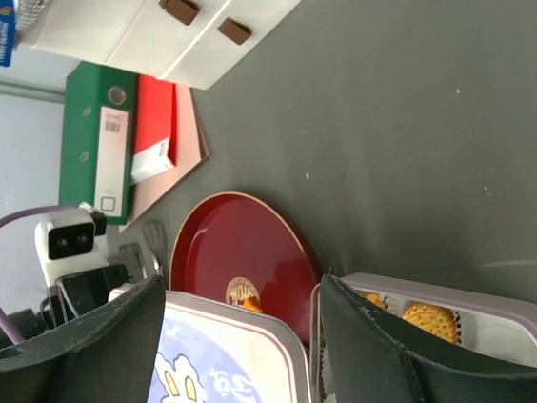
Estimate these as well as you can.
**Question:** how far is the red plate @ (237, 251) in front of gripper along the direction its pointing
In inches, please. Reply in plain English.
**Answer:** The red plate @ (237, 251): 9.0 inches.

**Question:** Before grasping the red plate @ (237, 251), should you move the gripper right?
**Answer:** No

